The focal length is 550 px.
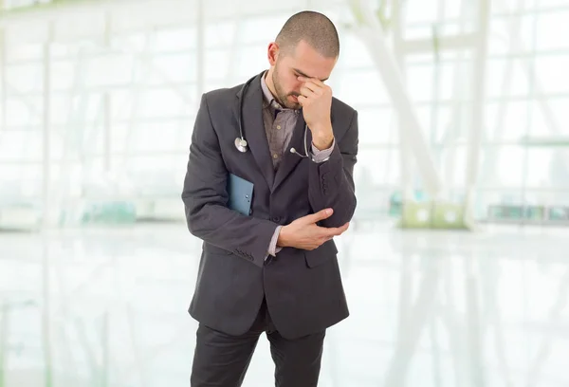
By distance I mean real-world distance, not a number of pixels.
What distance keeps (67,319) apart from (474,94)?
9513 millimetres

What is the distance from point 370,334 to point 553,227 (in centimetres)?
1211

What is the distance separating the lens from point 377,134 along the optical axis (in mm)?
14484

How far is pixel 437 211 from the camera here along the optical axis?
1278 centimetres

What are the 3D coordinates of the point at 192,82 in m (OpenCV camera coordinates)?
(-2.71, -3.26, 16.06)

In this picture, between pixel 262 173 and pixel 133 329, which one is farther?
pixel 133 329

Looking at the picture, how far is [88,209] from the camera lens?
1555cm

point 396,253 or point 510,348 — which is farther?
point 396,253

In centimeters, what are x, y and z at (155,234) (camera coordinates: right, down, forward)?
(-272, 87, 1153)

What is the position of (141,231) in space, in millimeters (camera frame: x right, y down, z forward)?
(-3242, 872, 12469)

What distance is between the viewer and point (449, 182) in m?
13.3

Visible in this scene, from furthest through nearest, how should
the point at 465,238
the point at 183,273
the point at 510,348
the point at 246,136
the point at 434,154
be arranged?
the point at 434,154 → the point at 465,238 → the point at 183,273 → the point at 510,348 → the point at 246,136

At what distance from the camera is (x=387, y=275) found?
19.4 ft

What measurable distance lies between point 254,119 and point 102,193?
15596 mm

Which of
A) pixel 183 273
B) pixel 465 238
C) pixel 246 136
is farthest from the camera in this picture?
pixel 465 238

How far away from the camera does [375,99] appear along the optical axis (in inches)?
567

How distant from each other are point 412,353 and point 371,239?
24.5 ft

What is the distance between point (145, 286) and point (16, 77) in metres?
12.5

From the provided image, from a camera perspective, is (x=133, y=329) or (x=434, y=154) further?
(x=434, y=154)

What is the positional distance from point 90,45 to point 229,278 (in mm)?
15538

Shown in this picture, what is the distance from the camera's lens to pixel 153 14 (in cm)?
1373

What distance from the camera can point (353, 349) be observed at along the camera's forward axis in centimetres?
324

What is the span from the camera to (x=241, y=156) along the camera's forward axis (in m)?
1.32
